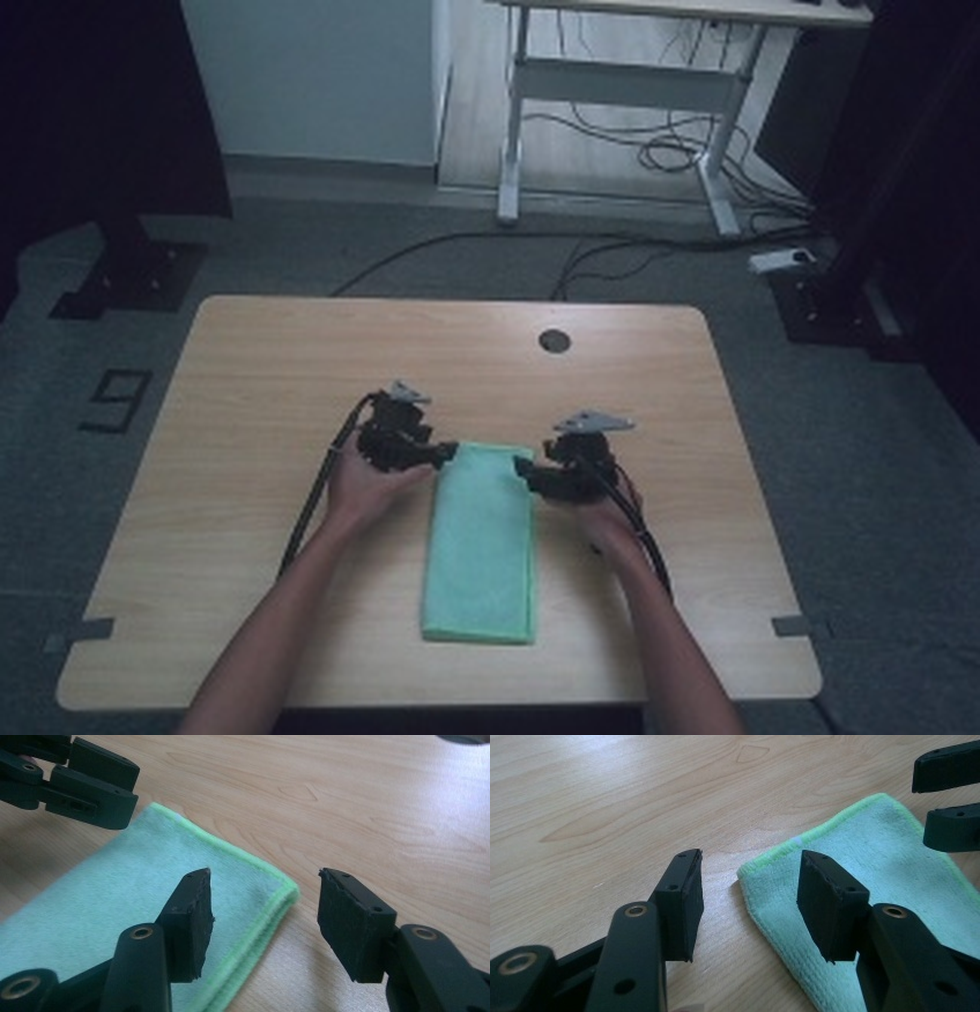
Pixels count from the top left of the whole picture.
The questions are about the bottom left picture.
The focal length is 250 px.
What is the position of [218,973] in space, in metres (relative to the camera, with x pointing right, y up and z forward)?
(-0.012, -0.045, 0.114)

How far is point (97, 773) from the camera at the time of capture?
0.533 ft

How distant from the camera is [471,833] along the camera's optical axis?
14.6 cm

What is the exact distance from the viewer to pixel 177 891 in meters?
0.083

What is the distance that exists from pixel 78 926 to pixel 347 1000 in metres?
0.140

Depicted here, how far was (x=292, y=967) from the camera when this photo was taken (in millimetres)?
116

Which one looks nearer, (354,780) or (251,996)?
(251,996)

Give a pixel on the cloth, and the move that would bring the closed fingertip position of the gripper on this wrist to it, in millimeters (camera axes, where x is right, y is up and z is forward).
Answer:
(115, 908), offset (-81, -11, 29)

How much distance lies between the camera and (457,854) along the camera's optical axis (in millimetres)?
139

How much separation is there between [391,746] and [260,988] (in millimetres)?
214

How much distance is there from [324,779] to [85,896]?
0.594 ft

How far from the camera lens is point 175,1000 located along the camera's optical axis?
0.334 ft

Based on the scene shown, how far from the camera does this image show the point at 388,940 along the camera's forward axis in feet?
0.209

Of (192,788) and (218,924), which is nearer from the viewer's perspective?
(218,924)

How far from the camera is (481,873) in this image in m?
0.131

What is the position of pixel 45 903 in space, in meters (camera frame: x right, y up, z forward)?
(-0.118, -0.017, 0.148)

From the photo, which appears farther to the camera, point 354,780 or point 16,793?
point 354,780

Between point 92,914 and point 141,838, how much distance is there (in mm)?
55
